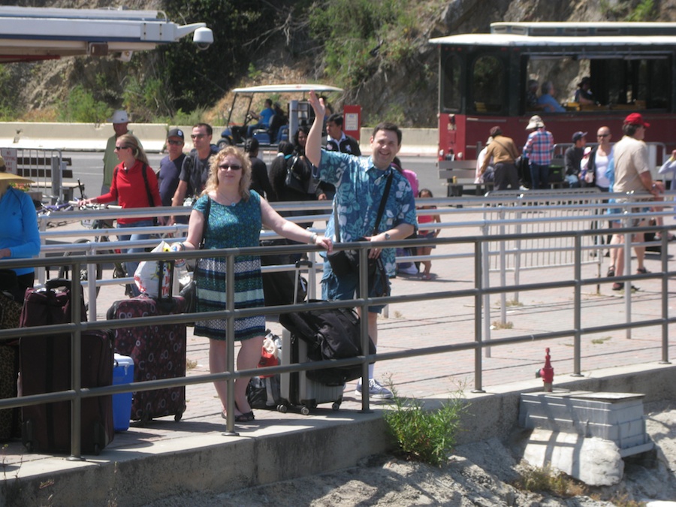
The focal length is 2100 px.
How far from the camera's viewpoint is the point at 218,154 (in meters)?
12.2

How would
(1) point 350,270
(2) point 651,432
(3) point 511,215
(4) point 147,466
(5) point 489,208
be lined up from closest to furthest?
(4) point 147,466 → (1) point 350,270 → (2) point 651,432 → (5) point 489,208 → (3) point 511,215

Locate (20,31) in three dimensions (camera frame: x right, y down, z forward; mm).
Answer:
(-3694, -2588, 24406)

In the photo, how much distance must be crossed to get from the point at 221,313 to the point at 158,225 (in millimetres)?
10332

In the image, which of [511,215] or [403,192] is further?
[511,215]

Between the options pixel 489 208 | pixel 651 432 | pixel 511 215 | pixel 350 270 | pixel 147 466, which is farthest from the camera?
pixel 511 215

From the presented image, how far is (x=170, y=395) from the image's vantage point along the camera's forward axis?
39.3 ft

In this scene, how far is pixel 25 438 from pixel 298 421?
7.05ft

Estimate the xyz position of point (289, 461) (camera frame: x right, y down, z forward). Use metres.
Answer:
(-0.27, 1.15, 11.55)

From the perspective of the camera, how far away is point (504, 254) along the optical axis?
19922mm

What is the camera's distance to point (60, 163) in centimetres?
3306

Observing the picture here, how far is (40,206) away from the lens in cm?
2534

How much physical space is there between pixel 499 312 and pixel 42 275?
599cm

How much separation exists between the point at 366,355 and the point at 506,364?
13.5 feet

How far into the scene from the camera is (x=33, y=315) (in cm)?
1016

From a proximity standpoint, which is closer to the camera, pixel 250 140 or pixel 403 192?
pixel 403 192

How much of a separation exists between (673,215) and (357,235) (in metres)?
9.77

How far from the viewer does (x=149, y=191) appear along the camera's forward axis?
2019cm

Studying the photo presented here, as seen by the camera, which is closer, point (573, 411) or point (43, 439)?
point (43, 439)

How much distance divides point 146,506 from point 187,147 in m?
58.6

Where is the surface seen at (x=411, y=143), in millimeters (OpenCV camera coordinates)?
(2466, -3719, 70625)

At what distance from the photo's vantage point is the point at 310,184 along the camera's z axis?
23.2m

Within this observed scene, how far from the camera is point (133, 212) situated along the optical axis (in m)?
17.3
